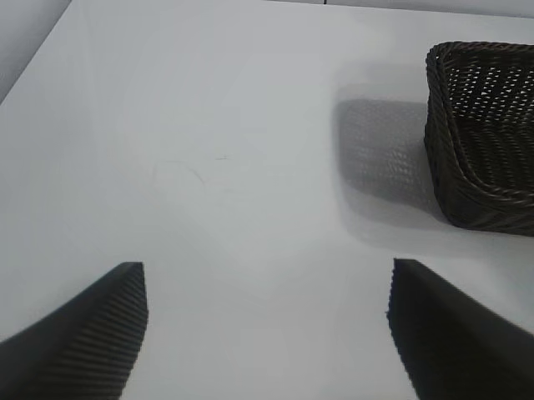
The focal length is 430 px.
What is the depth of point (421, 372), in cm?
10.5
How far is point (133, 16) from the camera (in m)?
0.61
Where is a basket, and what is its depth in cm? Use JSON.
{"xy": [479, 129], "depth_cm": 49.4}
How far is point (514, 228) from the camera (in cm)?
40.0
